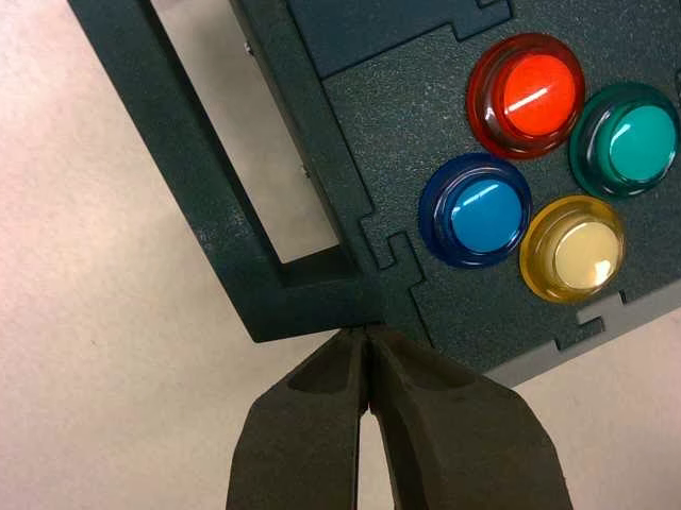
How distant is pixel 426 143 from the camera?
123mm

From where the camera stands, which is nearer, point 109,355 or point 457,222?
point 457,222

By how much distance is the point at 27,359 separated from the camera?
0.669 feet

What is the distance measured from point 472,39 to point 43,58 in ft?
0.535

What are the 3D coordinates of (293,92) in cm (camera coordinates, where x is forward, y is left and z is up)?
(11.6, 1.2, 4.1)

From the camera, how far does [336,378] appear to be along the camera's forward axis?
3.71 inches

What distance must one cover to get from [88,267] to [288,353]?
98 mm

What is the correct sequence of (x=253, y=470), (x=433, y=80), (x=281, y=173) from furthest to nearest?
(x=281, y=173), (x=433, y=80), (x=253, y=470)

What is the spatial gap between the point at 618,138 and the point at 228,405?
0.640 ft

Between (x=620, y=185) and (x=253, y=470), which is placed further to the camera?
(x=620, y=185)

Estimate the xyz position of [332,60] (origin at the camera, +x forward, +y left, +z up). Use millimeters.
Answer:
(115, 2, 49)

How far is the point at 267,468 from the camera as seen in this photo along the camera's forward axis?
69 millimetres

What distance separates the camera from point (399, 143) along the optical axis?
122mm

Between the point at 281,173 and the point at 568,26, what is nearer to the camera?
the point at 568,26

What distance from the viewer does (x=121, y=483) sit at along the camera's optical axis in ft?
0.740

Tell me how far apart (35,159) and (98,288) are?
5.9cm

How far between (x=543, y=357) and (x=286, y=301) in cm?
8.2

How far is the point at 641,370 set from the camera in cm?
25.8

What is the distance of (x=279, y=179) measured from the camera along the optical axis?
0.202 meters

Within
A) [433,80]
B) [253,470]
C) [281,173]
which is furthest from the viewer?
[281,173]

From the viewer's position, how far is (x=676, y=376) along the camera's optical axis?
0.864 ft

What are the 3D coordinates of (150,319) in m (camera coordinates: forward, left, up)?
(0.209, 0.087, -0.029)

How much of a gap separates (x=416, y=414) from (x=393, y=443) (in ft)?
0.104
